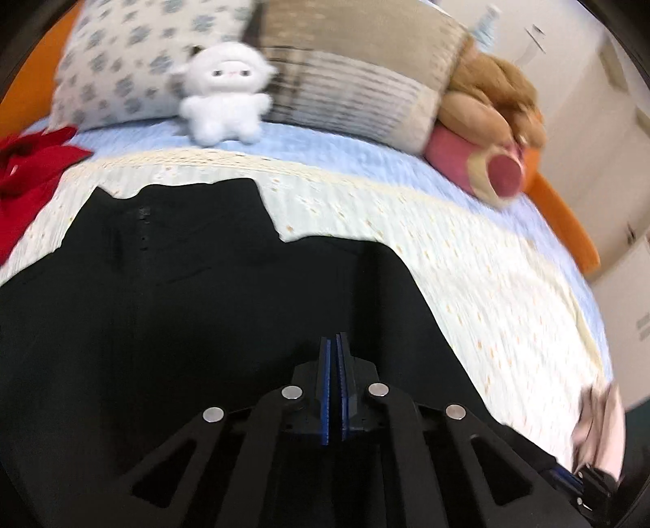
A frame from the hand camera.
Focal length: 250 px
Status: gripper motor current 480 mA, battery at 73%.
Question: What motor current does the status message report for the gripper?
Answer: The reported gripper motor current is 480 mA.

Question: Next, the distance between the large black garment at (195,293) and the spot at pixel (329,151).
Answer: 29.9 cm

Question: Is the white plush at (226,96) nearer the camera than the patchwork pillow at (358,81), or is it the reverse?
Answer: the white plush

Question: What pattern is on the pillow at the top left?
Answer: It has a grey-blue floral pattern on a pale background.

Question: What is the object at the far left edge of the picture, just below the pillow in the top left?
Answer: It is a crumpled piece of red fabric.

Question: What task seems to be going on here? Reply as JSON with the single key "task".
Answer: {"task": "handling or folding a black garment laid out on a bed"}

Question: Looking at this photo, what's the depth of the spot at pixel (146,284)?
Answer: 13.2 cm

